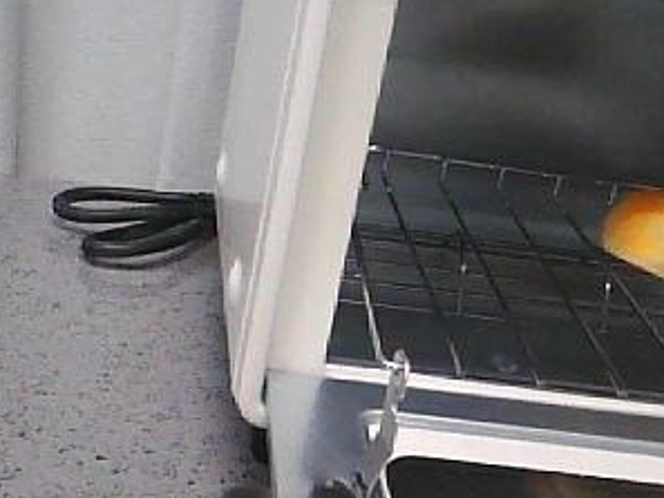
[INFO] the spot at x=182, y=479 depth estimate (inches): 14
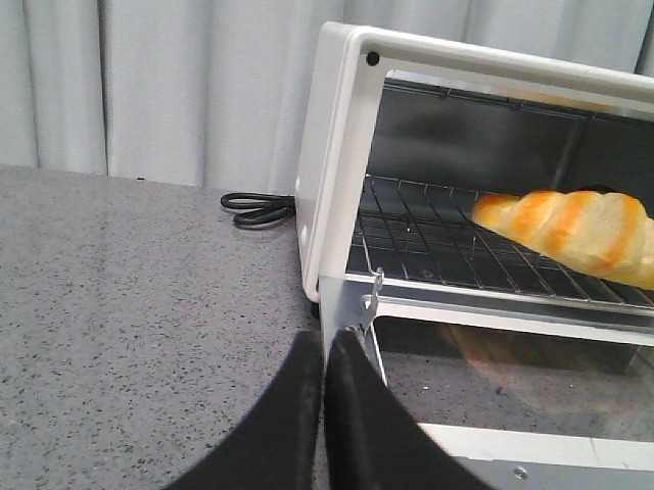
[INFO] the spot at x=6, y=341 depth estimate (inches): 12
